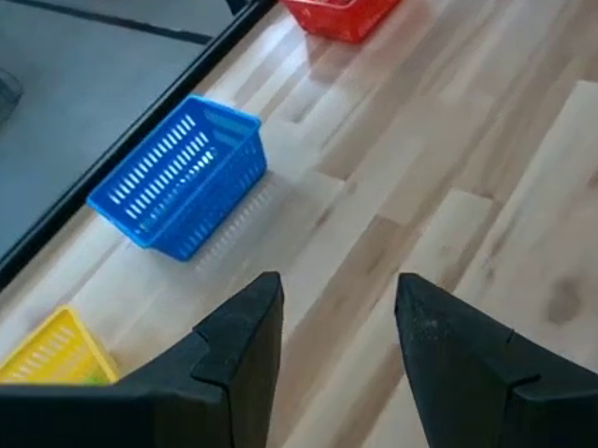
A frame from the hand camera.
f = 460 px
- Can you measure the spot at pixel [430, 57] to the spot at pixel [412, 240] in cm?
- ~22.0 centimetres.
- how far is it the spot at pixel [9, 208] to the spot at pixel [16, 397]
Answer in cm.
- ~254.9 centimetres.
- How far back from the lens is the spot at pixel [412, 240] in cm?
- ~35.9 centimetres.
- From the camera, how far is the spot at pixel [291, 51] in cm?
- ~55.9 centimetres.
- Work out which of the spot at pixel [430, 57] and the spot at pixel [508, 136] is closer to the camera.
- The spot at pixel [508, 136].
- depth of the spot at pixel [9, 208]
Answer in cm.
- ~218.7 centimetres.
- What is the distance between the camera and the spot at pixel [255, 243] in cm?
- ~41.2 centimetres.
